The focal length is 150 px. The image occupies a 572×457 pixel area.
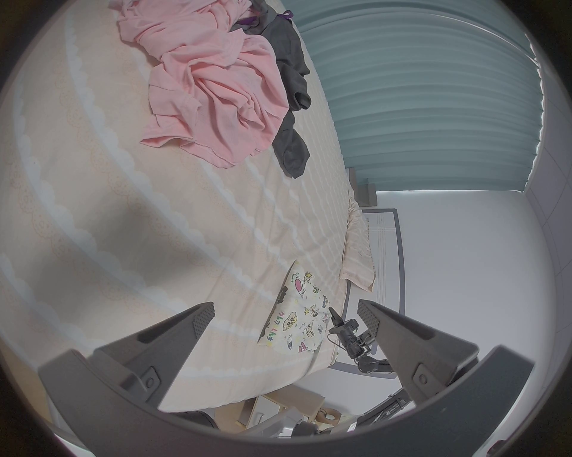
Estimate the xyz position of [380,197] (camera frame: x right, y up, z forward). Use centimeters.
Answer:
(109.2, 35.9, 157.7)

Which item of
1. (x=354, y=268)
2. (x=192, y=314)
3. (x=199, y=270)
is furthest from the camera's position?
(x=354, y=268)

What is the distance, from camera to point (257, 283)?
26.0cm

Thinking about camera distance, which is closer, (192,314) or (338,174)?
(192,314)

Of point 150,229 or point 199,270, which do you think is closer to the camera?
point 150,229

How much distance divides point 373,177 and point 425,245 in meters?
0.93

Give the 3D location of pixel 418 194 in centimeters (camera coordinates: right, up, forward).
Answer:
(148.2, 38.0, 137.2)

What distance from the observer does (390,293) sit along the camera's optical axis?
0.96m

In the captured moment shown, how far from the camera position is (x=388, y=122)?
1012mm

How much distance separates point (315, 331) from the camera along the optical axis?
0.41m

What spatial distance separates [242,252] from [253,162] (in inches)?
6.06

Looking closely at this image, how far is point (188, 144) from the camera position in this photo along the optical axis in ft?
0.49

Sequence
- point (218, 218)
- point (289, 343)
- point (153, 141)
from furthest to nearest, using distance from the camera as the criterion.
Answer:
point (289, 343)
point (218, 218)
point (153, 141)

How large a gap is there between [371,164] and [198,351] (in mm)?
1861

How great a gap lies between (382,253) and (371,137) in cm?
105.8

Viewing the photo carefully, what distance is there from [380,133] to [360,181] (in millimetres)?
657

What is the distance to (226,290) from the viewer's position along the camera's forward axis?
0.20 metres

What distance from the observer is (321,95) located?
0.75 metres

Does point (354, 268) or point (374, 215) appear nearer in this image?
point (354, 268)

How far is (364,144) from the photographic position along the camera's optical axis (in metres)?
1.27

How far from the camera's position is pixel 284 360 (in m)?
0.33

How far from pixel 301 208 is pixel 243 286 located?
10.22 inches

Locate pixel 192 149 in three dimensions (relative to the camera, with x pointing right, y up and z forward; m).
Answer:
(-0.112, 0.096, 0.157)
